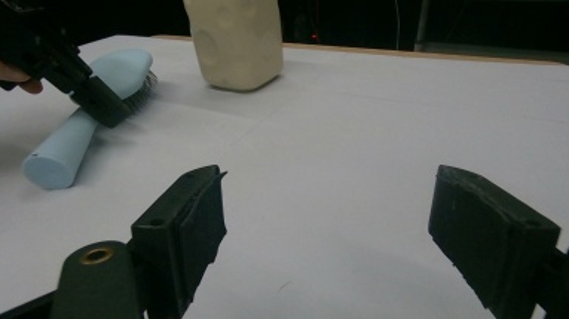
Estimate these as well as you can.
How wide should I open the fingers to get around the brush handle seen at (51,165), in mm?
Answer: Around 32 mm
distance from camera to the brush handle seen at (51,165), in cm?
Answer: Around 22.2 cm
